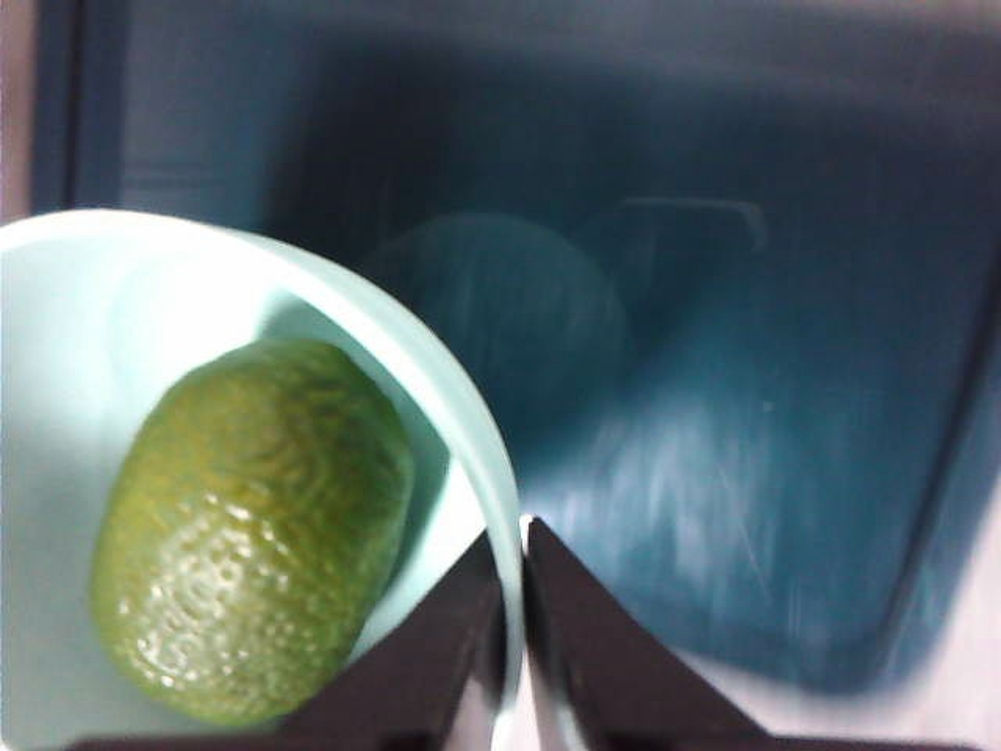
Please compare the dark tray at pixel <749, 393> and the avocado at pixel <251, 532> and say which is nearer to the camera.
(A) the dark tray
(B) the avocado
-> (B)
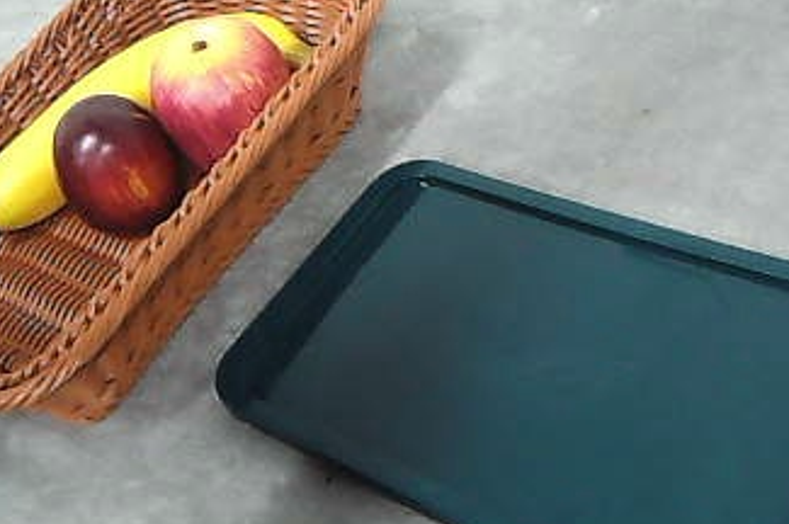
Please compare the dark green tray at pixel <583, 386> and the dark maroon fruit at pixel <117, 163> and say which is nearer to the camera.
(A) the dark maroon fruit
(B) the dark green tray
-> (B)
